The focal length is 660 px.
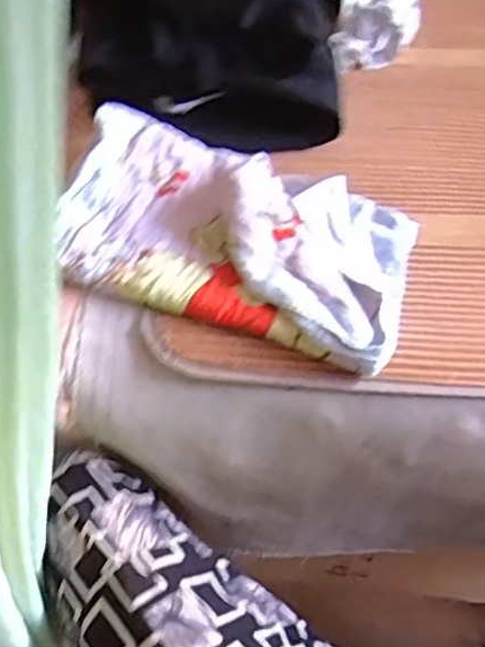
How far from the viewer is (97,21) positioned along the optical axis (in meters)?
0.731

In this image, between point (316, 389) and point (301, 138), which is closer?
point (316, 389)

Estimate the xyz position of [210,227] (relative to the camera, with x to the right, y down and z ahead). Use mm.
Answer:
(-30, -82, 586)

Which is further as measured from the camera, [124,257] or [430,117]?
[430,117]

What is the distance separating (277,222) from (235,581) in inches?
11.71

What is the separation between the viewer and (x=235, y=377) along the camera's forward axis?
516 millimetres

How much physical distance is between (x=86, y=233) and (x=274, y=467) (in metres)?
0.256

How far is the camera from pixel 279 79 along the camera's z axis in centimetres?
67.5

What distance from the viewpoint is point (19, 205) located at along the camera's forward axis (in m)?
0.236

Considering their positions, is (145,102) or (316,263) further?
(145,102)

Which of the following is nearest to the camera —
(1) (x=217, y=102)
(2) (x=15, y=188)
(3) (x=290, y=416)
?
(2) (x=15, y=188)

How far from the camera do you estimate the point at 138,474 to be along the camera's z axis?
0.541m

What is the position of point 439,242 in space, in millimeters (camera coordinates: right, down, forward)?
(174, -71, 637)

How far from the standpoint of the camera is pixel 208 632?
449mm

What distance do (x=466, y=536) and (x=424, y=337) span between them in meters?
0.187

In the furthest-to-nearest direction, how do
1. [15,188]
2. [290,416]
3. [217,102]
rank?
[217,102] → [290,416] → [15,188]

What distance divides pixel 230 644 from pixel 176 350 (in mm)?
221

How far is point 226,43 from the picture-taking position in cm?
67.9

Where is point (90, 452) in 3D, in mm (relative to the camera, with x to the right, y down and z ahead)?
(-128, 109, 534)

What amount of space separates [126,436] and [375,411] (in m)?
0.196

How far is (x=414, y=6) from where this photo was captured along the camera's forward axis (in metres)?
0.883

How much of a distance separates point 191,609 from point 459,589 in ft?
1.642

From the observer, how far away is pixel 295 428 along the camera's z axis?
522 millimetres
